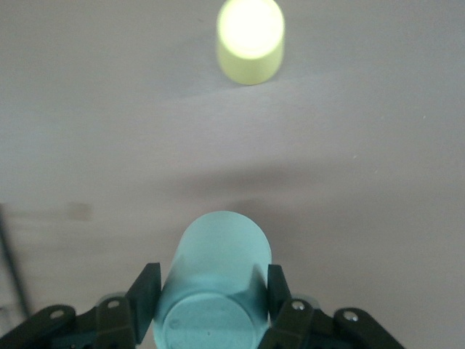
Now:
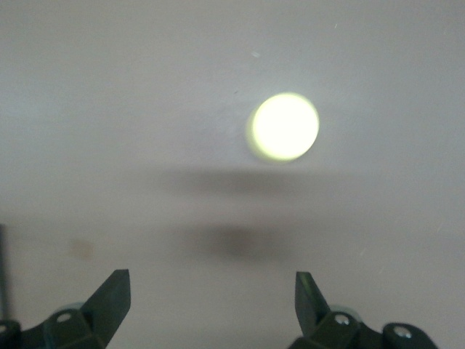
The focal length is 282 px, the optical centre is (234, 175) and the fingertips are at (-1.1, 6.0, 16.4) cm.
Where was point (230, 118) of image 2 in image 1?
[201, 47]
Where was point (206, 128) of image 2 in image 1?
[180, 62]
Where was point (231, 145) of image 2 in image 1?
[207, 74]
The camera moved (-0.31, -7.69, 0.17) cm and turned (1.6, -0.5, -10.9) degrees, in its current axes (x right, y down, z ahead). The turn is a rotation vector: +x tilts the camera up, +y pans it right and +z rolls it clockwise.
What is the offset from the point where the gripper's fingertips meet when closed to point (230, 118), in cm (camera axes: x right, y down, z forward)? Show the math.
In image 1: (201, 47)
Lens distortion: small
With the camera's turn undone = (201, 47) rotated by (-1.6, 0.5, 10.9) degrees = (228, 53)
Parallax in y = 53 - 118 = -65 px
Pixels from centre = 53 - 175 = -122 px
Depth = (focal length · move down - pixels from centre · move ahead) / parallax = (282 · (-7.69) - (-122) · 0.17) / (-65) = (-2168.58 - (-20.74)) / (-65) = -2147.84 / (-65) = 33.0 cm
Right of the camera = (x - centre x) · depth / focal length = (230 - 234) · 33.0 / 282 = -0.5 cm
Down from the camera = (y - centre y) · depth / focal length = (118 - 175) · 33.0 / 282 = -6.7 cm
From the fingertips = (right, down, depth) - fingertips = (-0.5, -6.7, 33.0) - (-1.1, 6.0, 16.4) = (0.6, -12.7, 16.6) cm
Between the fingers? no
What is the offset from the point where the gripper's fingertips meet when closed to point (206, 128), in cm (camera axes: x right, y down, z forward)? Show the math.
In image 1: (180, 62)
Lens distortion: small
With the camera's turn undone = (180, 62) rotated by (-1.6, 0.5, 10.9) degrees = (204, 63)
Parallax in y = 63 - 128 = -65 px
Pixels from centre = 63 - 175 = -112 px
Depth = (focal length · move down - pixels from centre · move ahead) / parallax = (282 · (-7.69) - (-112) · 0.17) / (-65) = (-2168.58 - (-19.04)) / (-65) = -2149.54 / (-65) = 33.1 cm
Right of the camera = (x - centre x) · depth / focal length = (206 - 234) · 33.1 / 282 = -3.3 cm
Down from the camera = (y - centre y) · depth / focal length = (128 - 175) · 33.1 / 282 = -5.5 cm
From the fingertips = (right, down, depth) - fingertips = (-3.3, -5.5, 33.1) - (-1.1, 6.0, 16.4) = (-2.2, -11.5, 16.7) cm
Between the fingers? no
